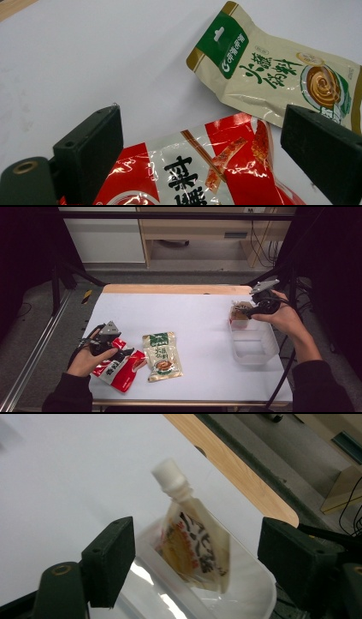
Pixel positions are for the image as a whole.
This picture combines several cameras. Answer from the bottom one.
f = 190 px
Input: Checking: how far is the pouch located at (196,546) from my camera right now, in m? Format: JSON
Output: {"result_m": 0.164}
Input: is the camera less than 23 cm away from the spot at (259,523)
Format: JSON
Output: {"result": false}
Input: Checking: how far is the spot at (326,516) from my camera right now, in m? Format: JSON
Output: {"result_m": 1.324}
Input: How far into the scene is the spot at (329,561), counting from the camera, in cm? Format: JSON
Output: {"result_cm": 6.4}
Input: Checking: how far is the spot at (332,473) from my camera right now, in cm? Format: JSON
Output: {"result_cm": 153.7}
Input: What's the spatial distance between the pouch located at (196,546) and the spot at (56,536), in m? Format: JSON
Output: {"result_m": 0.182}
